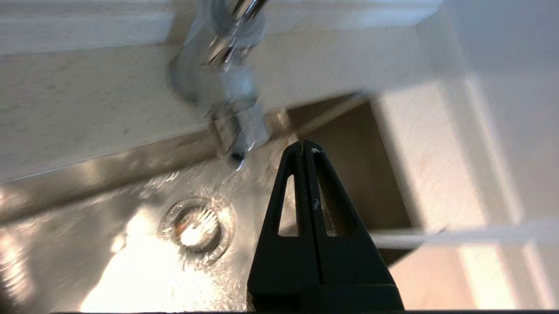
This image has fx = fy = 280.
- Which object lies further away from the lens, the point at (349,80) or the drain at pixel (196,224)?
- the drain at pixel (196,224)
